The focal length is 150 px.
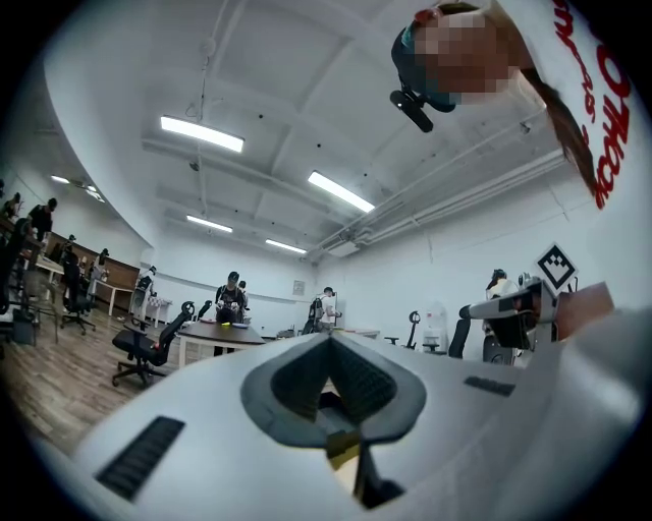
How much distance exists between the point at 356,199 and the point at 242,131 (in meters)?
2.25

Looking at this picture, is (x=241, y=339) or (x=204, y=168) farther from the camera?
(x=204, y=168)

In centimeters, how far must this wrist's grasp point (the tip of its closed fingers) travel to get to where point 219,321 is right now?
266.0

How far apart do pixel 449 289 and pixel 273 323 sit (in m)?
5.06

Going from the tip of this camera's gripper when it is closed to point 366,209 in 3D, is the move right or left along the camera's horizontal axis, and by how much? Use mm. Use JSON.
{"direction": "right", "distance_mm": 658}

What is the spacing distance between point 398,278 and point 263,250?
440.0cm

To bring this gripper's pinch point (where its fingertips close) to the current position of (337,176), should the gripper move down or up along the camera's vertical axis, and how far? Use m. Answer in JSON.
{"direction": "up", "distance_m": 1.738}

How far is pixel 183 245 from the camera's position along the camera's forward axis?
3.75m

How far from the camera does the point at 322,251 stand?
5.36 metres

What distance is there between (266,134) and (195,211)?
2760 mm

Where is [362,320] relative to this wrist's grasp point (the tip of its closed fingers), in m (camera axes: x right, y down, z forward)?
(0.870, 1.456, 3.543)

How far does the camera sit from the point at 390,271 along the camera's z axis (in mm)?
3355

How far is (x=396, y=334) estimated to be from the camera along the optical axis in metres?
2.79

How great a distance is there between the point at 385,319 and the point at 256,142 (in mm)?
4289

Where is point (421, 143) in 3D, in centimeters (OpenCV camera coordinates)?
(166.1, -205.5, 208.0)

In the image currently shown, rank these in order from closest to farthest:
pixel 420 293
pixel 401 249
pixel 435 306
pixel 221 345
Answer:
pixel 221 345 < pixel 435 306 < pixel 420 293 < pixel 401 249

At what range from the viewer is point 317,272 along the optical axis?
6.15 metres

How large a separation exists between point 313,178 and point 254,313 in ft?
14.78

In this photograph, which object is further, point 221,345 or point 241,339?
point 241,339

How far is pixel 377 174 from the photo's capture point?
274.5 cm

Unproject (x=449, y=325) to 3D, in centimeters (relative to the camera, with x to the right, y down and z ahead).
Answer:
(202.2, 107.9, 203.0)

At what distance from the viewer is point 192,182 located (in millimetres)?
2688

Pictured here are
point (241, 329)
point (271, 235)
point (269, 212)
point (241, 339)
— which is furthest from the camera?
point (271, 235)

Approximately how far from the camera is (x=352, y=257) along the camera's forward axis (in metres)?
4.58

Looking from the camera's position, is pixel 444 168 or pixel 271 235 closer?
pixel 444 168

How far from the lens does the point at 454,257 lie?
2245 millimetres

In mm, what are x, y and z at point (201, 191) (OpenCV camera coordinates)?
(-3093, -1682, 2978)
